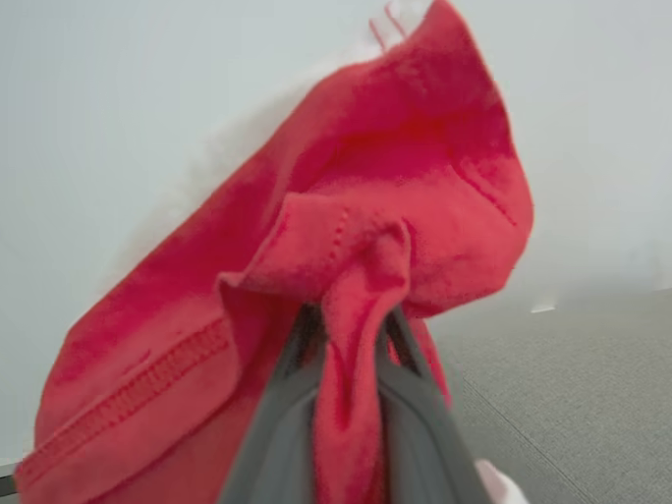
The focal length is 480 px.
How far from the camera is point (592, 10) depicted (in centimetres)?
76.5

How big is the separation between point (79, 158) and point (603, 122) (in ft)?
2.921

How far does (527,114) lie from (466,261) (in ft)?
2.572

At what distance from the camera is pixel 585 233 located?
1056 millimetres

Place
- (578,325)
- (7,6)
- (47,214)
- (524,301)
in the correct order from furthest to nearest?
(524,301) → (578,325) → (47,214) → (7,6)

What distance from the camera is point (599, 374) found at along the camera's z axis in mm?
543

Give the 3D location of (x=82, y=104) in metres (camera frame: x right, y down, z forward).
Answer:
(-0.256, -0.149, 0.485)

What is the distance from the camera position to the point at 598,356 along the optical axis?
1.885 ft

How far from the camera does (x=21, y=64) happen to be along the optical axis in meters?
0.447

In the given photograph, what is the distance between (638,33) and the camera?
840 millimetres

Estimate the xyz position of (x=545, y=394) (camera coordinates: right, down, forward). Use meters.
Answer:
(0.228, 0.155, 0.511)

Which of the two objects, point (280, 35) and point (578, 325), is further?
point (578, 325)

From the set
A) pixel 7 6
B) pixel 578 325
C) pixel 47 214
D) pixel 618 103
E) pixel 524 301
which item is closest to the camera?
pixel 7 6

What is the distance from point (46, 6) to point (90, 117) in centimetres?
10.5

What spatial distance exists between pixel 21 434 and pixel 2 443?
0.026 metres

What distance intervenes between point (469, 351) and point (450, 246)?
50.8 cm

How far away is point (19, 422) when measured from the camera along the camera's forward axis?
60.4 centimetres

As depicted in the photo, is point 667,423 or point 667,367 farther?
point 667,367

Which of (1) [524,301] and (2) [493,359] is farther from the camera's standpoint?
(1) [524,301]

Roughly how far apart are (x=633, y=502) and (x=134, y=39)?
2.108ft

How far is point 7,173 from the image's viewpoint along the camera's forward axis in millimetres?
479

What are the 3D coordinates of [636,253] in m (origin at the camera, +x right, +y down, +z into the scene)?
(0.776, 0.005, 1.222)

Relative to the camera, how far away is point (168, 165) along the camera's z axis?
0.555 metres
